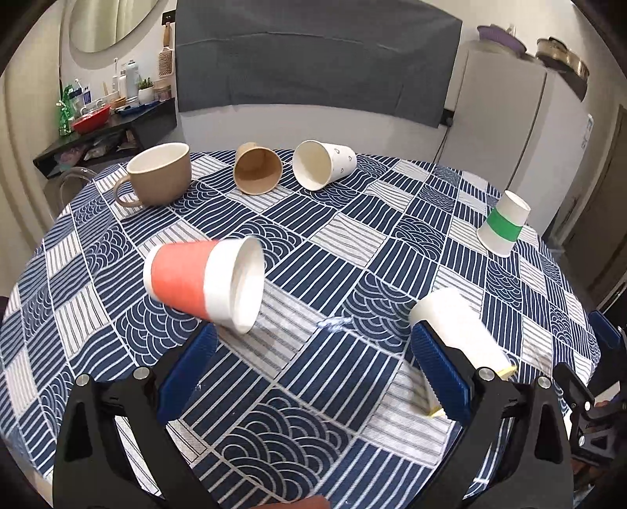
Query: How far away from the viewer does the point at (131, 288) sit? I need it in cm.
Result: 19.8 cm
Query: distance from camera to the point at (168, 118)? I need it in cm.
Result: 71.0 cm
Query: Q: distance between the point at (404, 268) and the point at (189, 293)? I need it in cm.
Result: 22.0 cm
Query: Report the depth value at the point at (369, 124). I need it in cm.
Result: 90.3 cm
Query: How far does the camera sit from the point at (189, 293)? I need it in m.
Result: 0.152 m
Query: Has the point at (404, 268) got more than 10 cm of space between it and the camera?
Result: yep
